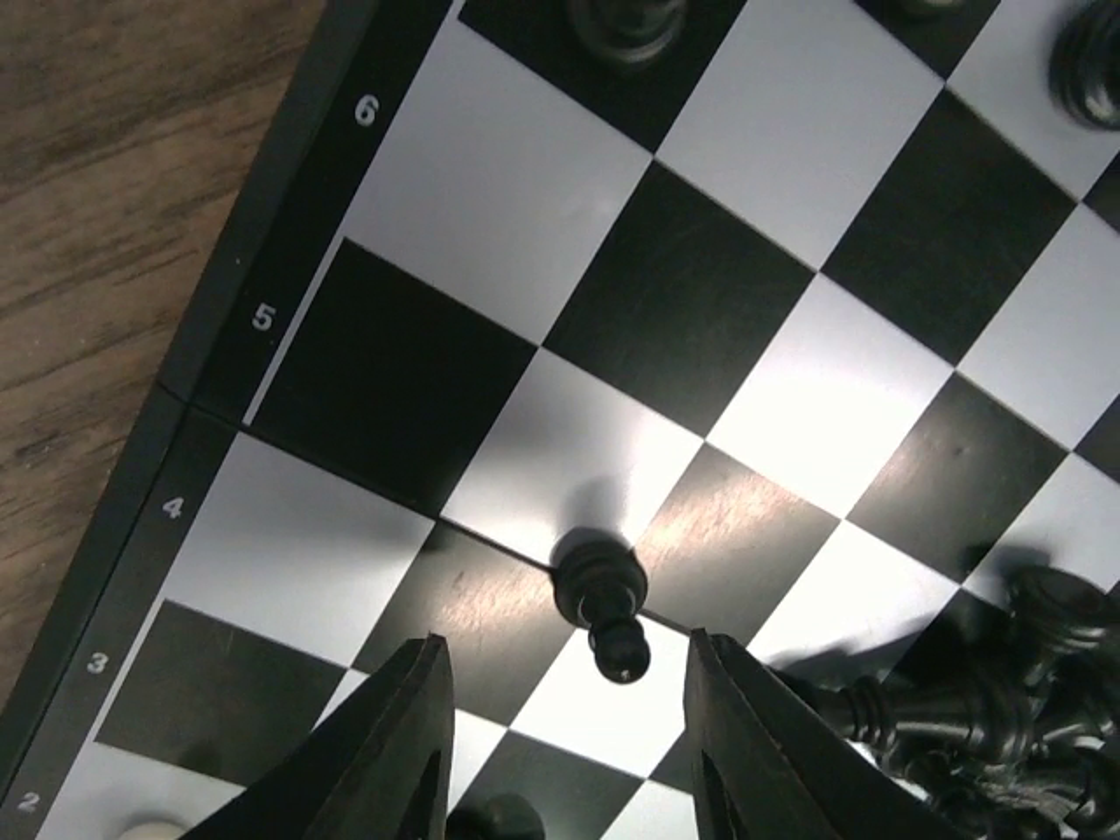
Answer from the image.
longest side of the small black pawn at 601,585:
0.022 meters.
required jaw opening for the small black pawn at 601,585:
0.013 meters.
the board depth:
0.106 meters.
